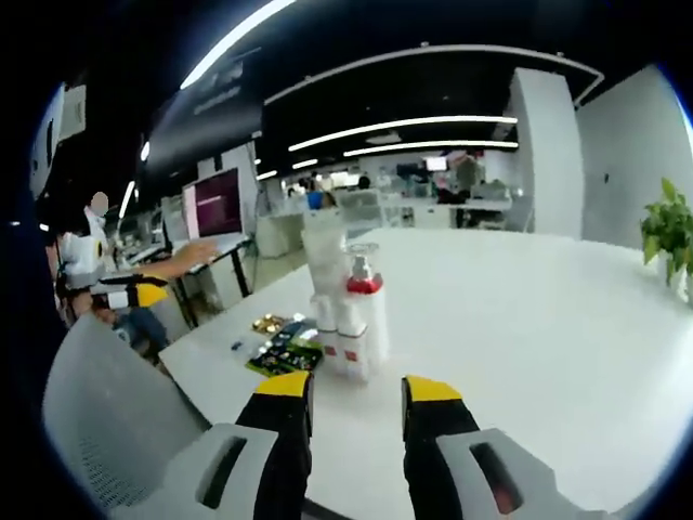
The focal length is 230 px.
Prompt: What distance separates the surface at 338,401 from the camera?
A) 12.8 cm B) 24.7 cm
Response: B

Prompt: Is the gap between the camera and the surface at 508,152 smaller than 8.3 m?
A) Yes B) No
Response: A

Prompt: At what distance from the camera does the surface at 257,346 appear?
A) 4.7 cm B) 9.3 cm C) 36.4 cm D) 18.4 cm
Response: C

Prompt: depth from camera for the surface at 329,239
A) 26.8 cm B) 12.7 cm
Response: A

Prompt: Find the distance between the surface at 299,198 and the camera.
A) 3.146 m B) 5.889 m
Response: A

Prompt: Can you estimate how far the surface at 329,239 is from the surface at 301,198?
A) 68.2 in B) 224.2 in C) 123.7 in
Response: C

